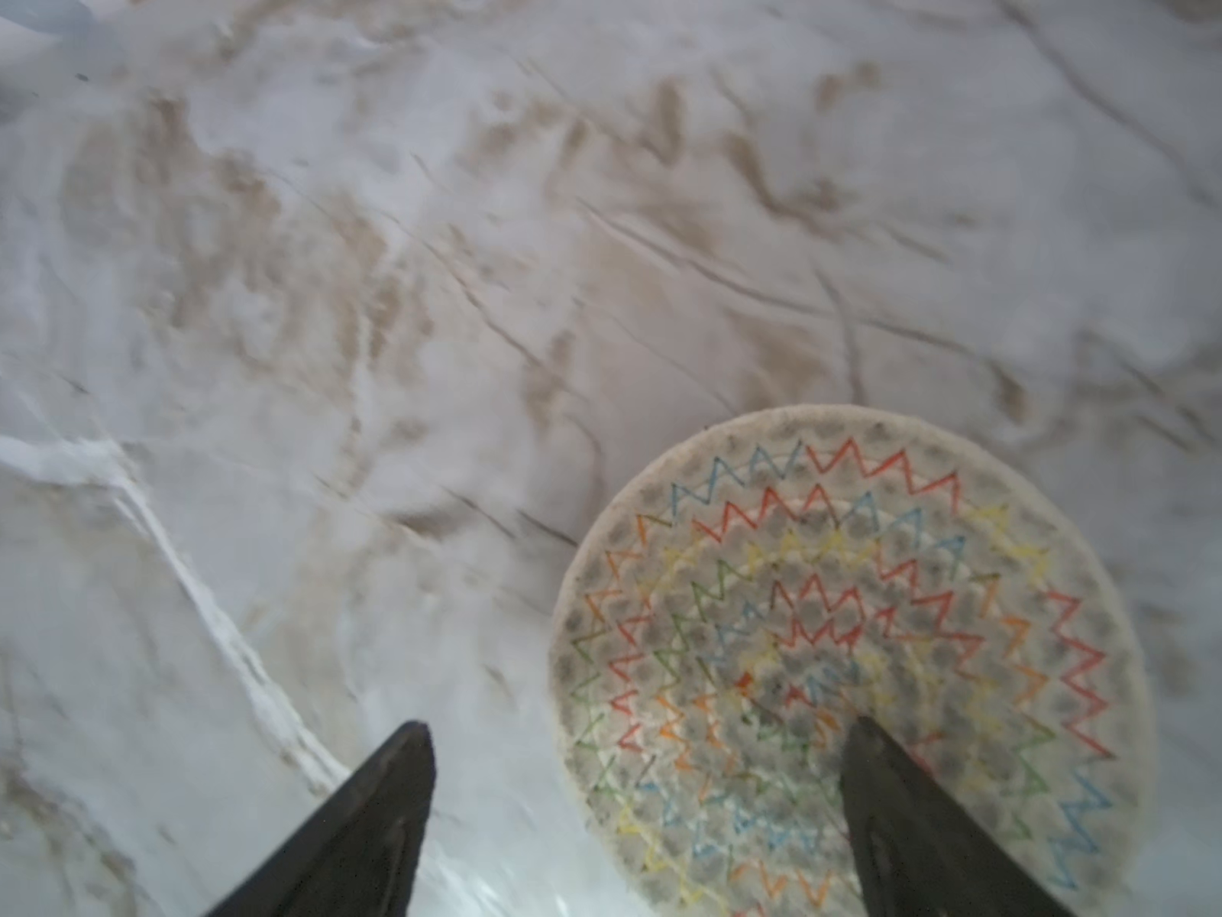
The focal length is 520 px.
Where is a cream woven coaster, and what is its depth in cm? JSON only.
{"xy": [852, 635], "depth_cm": 9.8}
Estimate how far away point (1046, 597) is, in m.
0.088
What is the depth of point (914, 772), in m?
0.079
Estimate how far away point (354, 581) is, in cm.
13.1
